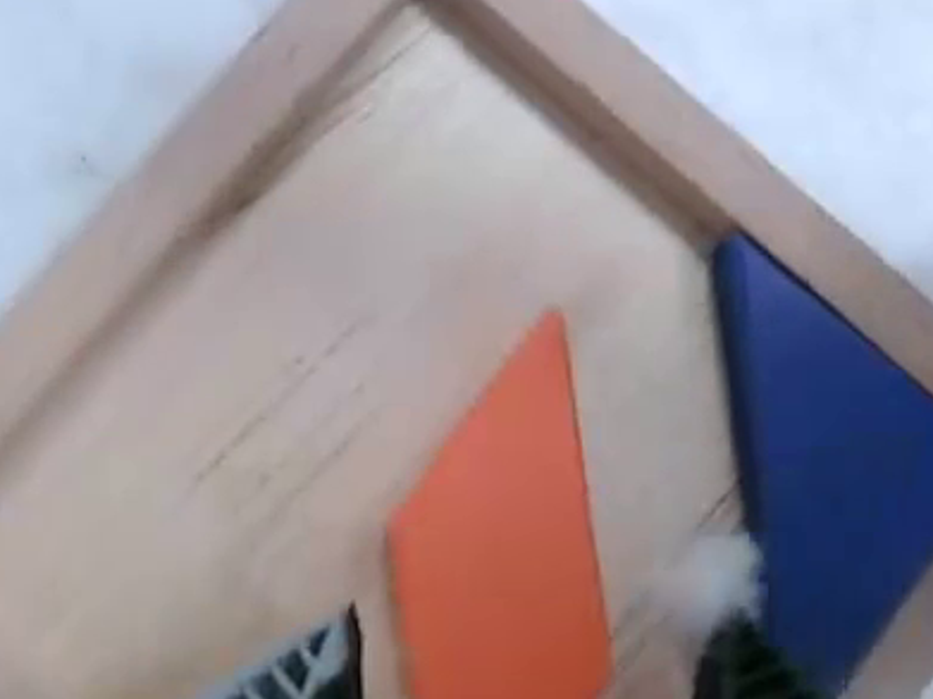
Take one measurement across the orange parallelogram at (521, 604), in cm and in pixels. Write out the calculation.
Physical span ≈ 2.8 cm
Opposite edges: (393, 622), (601, 594)
Span in the image = √((601 − 393)² + (622 − 594)²) = 210 px
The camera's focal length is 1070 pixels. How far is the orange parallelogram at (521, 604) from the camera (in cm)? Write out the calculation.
Distance = focal length × physical span / span in the image = 1070 × 2.8 / 210 = 14.3 cm
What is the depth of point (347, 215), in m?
0.148
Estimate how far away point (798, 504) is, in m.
0.143
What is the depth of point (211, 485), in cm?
14.2
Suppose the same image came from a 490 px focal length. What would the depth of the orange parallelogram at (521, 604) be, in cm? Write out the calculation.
Distance = focal length × physical span / span in the image = 490 × 2.8 / 210 = 6.5 cm
